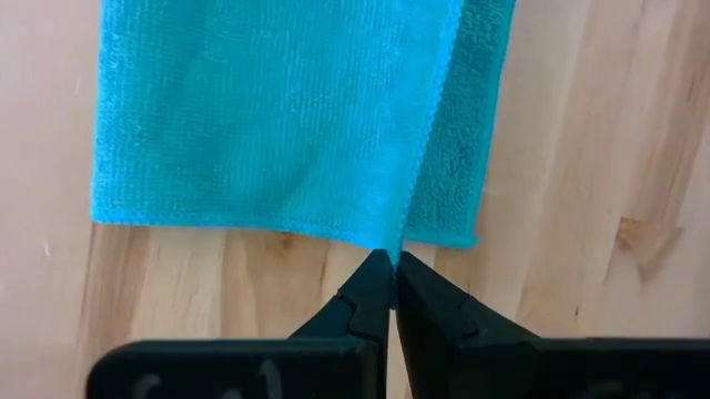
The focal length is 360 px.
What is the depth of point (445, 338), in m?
0.06
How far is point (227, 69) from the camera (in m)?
0.12
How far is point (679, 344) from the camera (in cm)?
3.5
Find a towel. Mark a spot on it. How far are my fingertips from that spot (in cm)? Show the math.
Where the fingertips would meet: pixel (391, 265), depth ~ 11.0 cm
Towel: pixel (296, 111), depth ~ 13.2 cm
Forward = object depth - fingertip depth = 13.2 - 11.0 = 2.2 cm
Right of the fingertips ~ -3.3 cm
Down from the fingertips ~ -5.3 cm
Straight-line distance = sqrt(forward**2 + right**2 + down**2) = sqrt(2.2**2 + (-3.3)**2 + (-5.3)**2) = 6.6 cm
